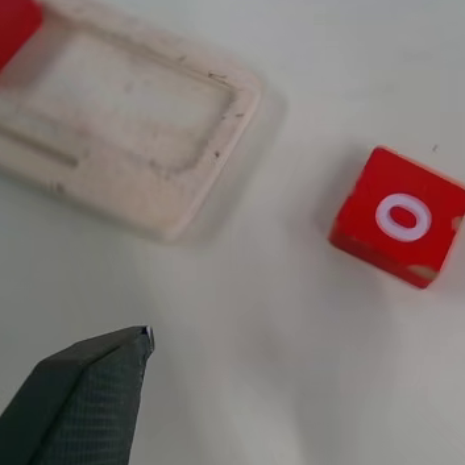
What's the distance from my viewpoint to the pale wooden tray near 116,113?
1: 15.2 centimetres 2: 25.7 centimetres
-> 1
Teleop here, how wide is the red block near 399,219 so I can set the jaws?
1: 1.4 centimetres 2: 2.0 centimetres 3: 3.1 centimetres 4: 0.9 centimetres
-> 3
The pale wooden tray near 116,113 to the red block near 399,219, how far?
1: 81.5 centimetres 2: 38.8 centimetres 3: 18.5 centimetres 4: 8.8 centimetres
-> 4
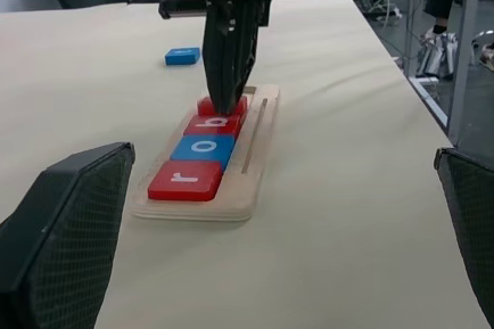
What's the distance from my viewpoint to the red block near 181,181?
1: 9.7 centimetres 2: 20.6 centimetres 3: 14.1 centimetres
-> 2
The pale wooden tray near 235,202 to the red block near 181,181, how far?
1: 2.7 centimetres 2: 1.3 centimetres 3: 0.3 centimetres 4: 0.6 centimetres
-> 1
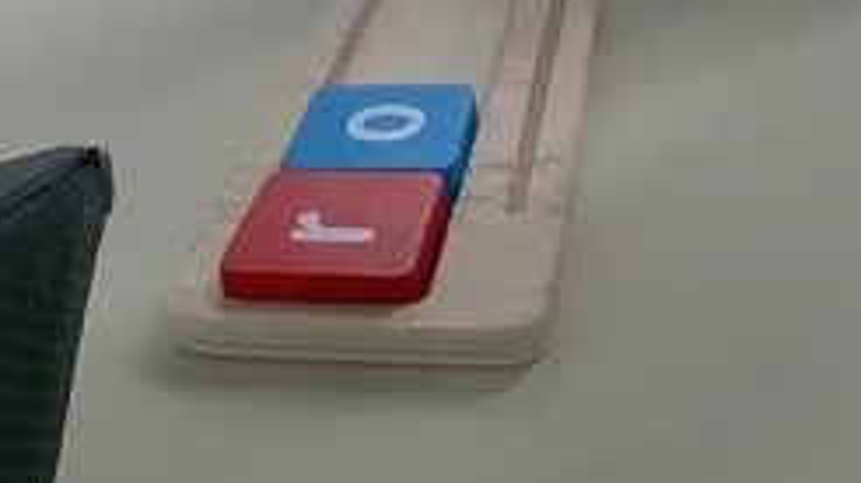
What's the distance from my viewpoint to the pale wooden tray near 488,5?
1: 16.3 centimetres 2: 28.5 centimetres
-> 2
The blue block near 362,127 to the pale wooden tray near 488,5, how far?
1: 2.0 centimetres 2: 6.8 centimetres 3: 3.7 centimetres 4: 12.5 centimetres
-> 2
